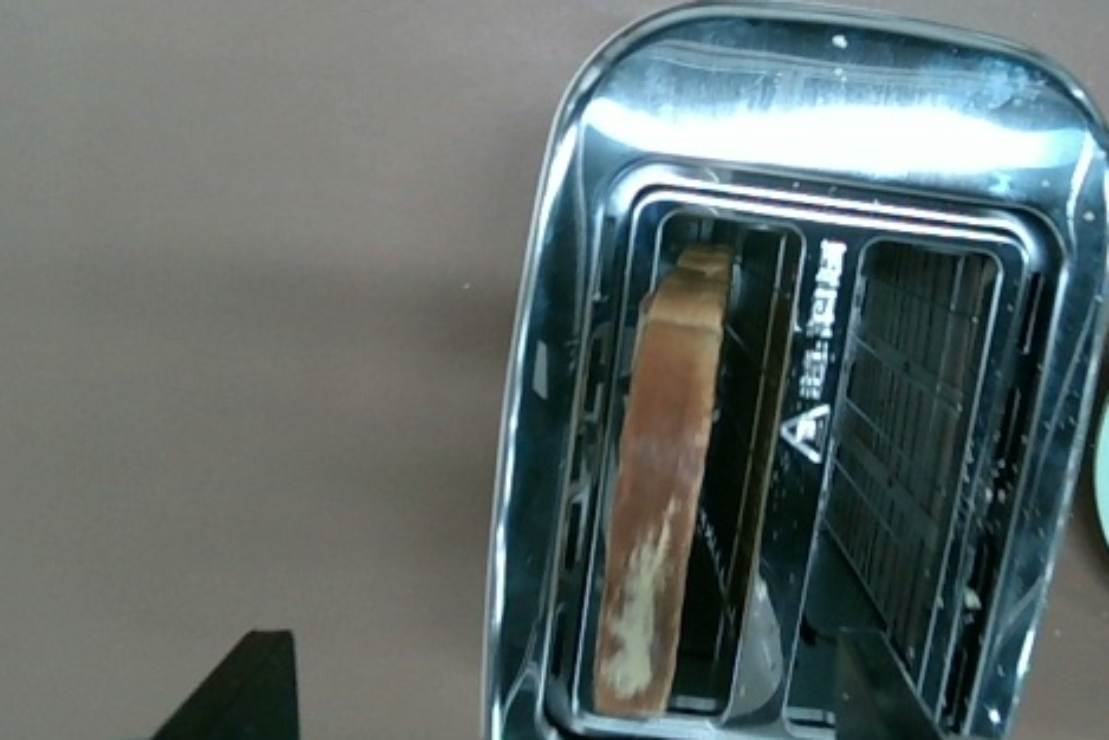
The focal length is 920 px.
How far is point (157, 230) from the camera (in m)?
0.411
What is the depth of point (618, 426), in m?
0.240
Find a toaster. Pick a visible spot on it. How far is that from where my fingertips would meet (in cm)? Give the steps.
Where the fingertips would meet: pixel (569, 649), depth: about 16.4 cm
Toaster: pixel (809, 152), depth: about 22.9 cm
Forward = object depth - fingertip depth = 22.9 - 16.4 = 6.5 cm
Right of the fingertips: about 5.6 cm
Down from the fingertips: about -10.0 cm
Distance = sqrt(forward^2 + right^2 + down^2) = sqrt(6.5^2 + 5.6^2 + (-10.0)^2) = 13.2 cm
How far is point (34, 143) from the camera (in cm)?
40.5
